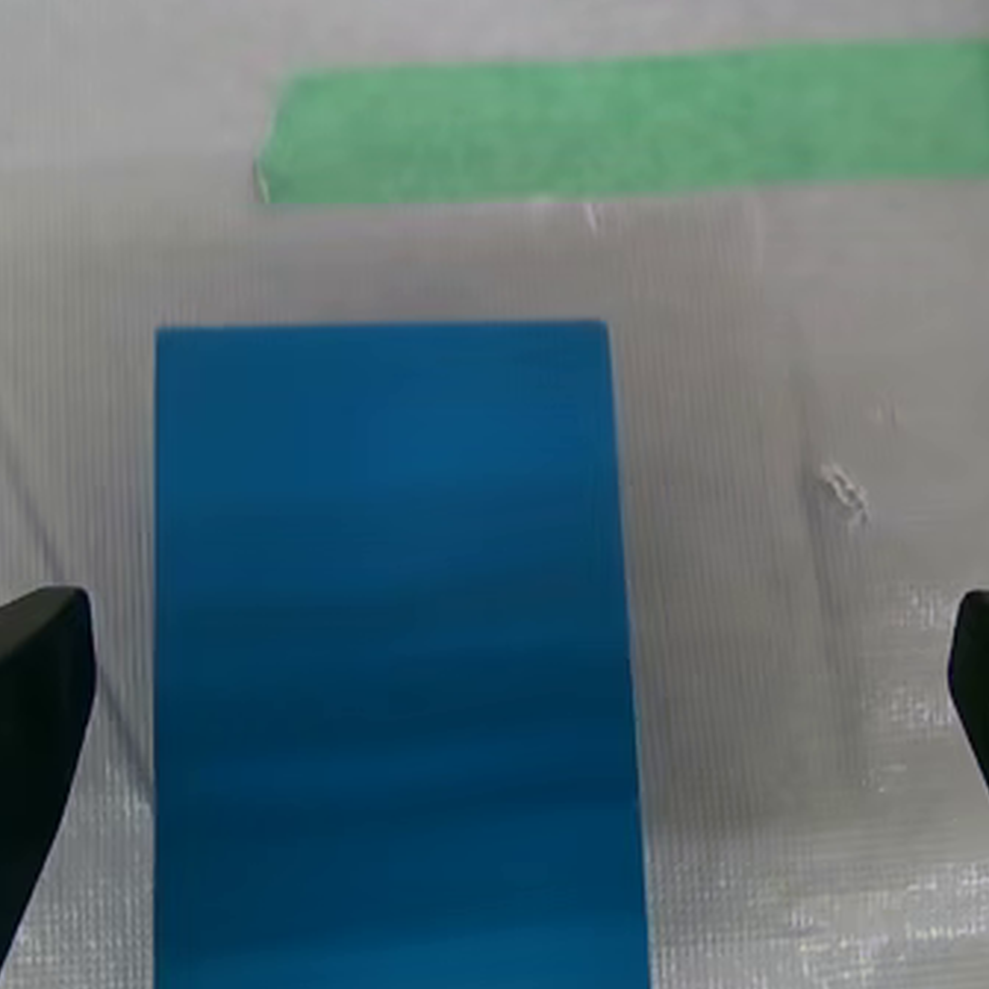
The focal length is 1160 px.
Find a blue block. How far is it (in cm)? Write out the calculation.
Location: (404, 940)
Edge pixels: (157, 734), (634, 734)
Span in the image = 634 - 157 = 477 px
True span ~ 3.9 cm
Distance from the camera = focal length * true span / span in the image = 1160 * 3.9 / 477 = 9.5 cm
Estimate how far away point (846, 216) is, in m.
0.15
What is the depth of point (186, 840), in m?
0.09
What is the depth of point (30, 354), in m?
0.14
